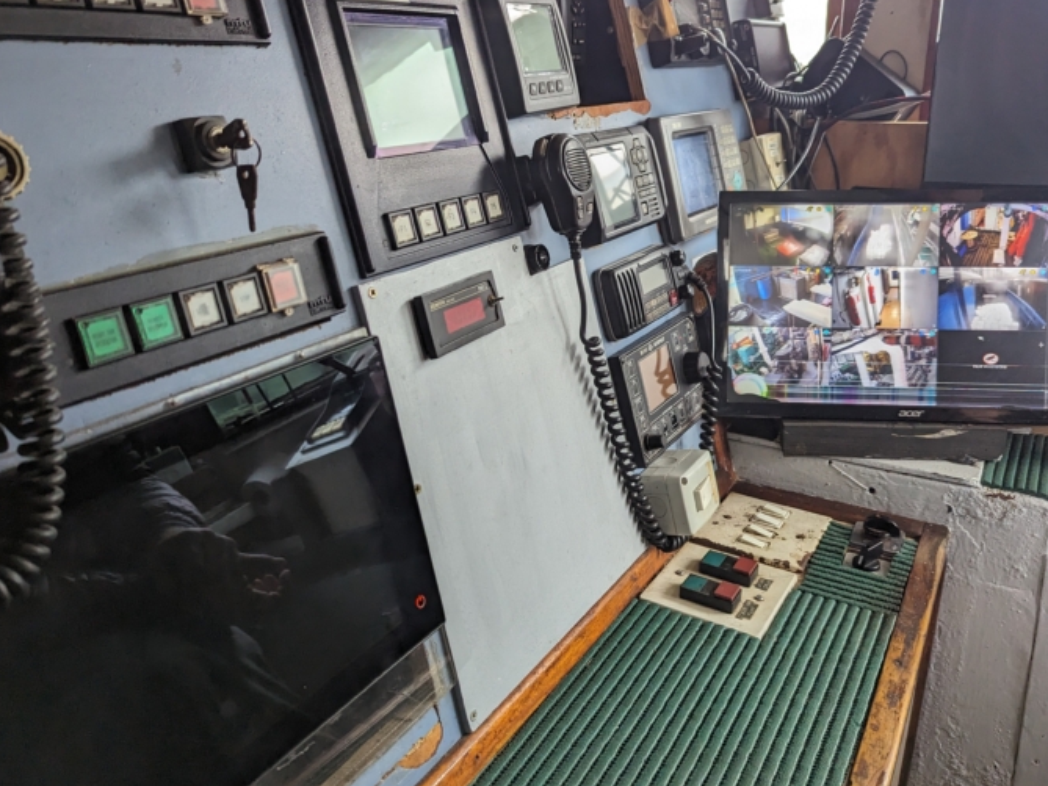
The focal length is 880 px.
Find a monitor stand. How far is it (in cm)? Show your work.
Pixel: (893, 440)
Opposite edges: (782, 437), (1006, 443)
Size in the image = √((1006 − 782)² + (443 − 437)²) = 224 px
Actual size ≈ 25.3 cm
Depth = focal length × actual size ÷ size in the image = 880 × 25.3 ÷ 224 = 99.4 cm
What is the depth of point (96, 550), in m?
0.503
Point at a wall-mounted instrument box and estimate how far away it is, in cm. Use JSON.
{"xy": [406, 111], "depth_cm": 69.1}
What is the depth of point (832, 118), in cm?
127.8
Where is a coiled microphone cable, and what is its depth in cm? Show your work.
Pixel: (614, 418)
Opposite edges: (570, 234), (655, 547)
Size in the image = √((655 − 570)² + (547 − 234)²) = 324 px
Actual size ≈ 32.3 cm
Depth = focal length × actual size ÷ size in the image = 880 × 32.3 ÷ 324 = 87.7 cm
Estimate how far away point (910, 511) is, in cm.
101.2
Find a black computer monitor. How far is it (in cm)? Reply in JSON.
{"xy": [923, 304], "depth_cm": 95.1}
